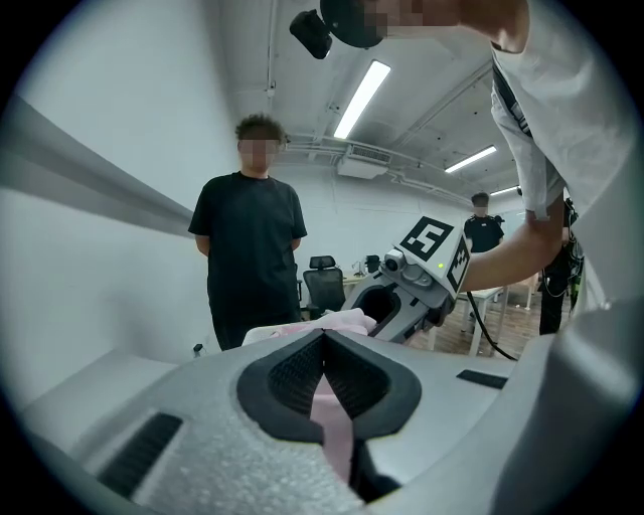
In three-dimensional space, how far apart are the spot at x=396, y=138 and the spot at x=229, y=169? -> about 9.3 feet
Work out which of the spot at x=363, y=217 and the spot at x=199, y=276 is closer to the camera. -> the spot at x=199, y=276
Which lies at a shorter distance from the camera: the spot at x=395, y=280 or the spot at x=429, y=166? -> the spot at x=395, y=280
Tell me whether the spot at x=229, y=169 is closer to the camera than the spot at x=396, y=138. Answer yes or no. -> yes
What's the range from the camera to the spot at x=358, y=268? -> about 8.4 feet
